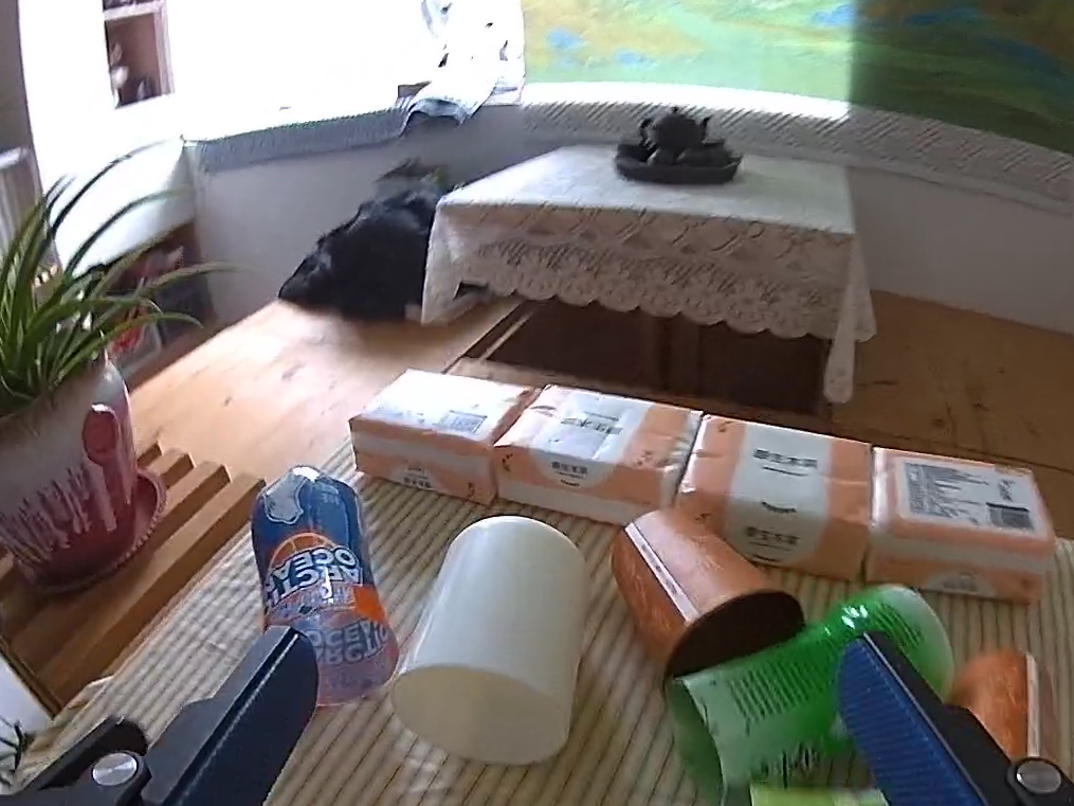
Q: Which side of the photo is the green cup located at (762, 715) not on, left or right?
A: Left.
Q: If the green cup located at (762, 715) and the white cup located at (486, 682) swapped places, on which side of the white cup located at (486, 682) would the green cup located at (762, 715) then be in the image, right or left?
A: Left.
